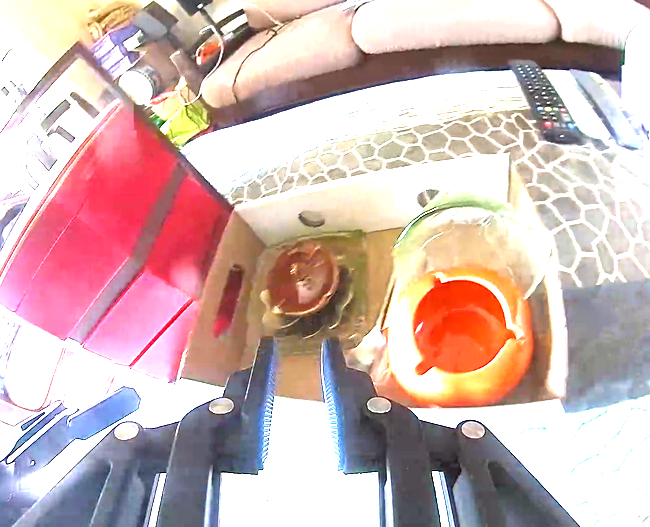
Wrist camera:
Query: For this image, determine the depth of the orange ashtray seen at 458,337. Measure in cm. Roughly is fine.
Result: 19
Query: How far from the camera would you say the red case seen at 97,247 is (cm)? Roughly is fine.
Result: 18
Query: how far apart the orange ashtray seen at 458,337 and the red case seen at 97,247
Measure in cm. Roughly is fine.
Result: 26
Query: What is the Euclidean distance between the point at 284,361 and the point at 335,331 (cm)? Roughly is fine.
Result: 6
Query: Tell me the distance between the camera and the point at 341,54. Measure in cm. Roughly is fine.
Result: 77
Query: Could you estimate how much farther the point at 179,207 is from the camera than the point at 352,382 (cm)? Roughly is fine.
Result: 16
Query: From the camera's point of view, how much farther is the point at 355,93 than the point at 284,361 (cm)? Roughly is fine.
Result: 19
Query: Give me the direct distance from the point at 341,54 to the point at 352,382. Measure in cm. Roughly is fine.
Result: 95
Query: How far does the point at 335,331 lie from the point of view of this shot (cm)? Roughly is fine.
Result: 23
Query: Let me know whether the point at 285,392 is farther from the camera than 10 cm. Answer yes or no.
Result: Yes.
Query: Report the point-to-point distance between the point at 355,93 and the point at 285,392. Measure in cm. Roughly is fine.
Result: 44
